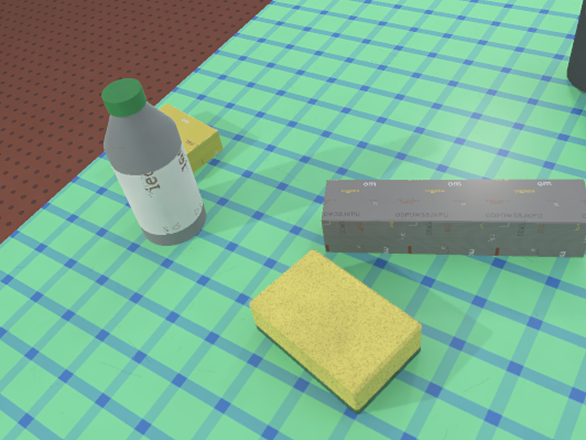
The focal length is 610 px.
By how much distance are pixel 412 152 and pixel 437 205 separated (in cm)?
11.4

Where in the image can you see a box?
[458, 217]

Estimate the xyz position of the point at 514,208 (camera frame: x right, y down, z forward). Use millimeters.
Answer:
(164, -8, 456)

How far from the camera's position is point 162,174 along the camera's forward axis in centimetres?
47.5

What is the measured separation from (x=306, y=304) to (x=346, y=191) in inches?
4.25

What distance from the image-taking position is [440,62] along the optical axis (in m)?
0.66

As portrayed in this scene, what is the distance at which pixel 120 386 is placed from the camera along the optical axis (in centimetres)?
44.3

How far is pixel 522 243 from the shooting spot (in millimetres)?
463

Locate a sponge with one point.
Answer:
(337, 329)

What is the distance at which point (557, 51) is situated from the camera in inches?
25.37

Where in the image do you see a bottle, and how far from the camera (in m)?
[151,165], 0.465 m

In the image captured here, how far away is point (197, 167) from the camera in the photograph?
0.59m

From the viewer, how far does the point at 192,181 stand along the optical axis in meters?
0.51

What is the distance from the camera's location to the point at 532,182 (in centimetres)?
47.1

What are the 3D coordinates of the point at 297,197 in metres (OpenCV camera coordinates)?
(0.004, -0.020, 0.550)
